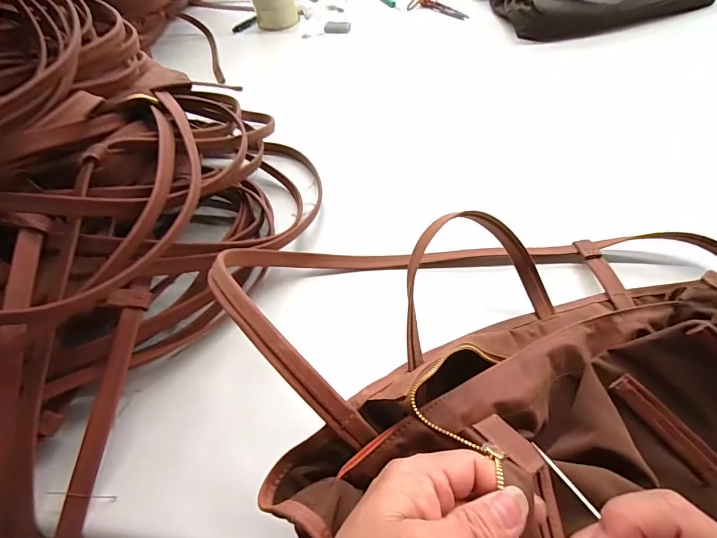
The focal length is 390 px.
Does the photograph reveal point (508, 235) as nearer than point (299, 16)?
Yes

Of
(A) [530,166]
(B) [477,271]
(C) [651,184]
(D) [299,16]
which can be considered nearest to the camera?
(B) [477,271]

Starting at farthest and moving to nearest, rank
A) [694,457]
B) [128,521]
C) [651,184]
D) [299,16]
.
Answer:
[299,16], [651,184], [128,521], [694,457]

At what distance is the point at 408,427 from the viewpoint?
236mm

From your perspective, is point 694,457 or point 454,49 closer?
point 694,457

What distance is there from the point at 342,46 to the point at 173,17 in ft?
1.451

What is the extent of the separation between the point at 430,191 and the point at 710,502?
2.143 feet

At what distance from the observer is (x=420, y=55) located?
78.4cm

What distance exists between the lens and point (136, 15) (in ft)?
2.574

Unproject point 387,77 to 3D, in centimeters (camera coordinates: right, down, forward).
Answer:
(5.7, -38.5, 77.8)

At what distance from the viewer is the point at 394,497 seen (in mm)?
159

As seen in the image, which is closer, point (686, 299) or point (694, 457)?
point (694, 457)

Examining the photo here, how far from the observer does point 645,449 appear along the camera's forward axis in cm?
26.0

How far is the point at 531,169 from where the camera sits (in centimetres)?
76.9

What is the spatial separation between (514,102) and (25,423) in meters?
0.856

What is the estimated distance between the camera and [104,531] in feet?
0.919

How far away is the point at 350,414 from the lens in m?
0.234

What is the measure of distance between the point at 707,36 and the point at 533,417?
80.4cm

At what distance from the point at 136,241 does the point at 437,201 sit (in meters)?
0.604

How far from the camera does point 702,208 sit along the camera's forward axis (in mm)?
634

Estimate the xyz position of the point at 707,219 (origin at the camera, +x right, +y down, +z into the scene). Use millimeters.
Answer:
(566, -80, 628)

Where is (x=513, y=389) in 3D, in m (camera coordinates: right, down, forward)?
(0.102, 0.080, 0.256)

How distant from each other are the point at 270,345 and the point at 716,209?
2.451 ft
